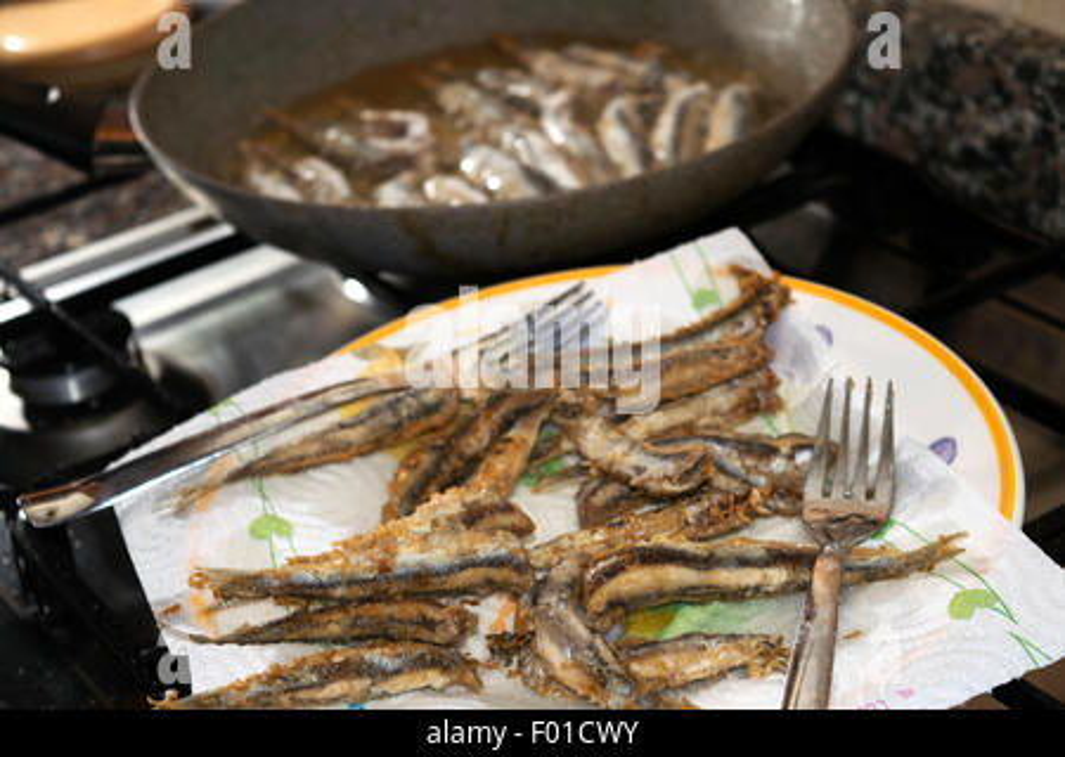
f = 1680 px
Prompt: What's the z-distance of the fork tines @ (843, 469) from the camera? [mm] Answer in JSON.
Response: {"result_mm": 520}

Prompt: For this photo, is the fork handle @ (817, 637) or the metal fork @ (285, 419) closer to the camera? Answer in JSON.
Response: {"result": "fork handle"}

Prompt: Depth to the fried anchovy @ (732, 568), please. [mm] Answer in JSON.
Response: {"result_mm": 493}

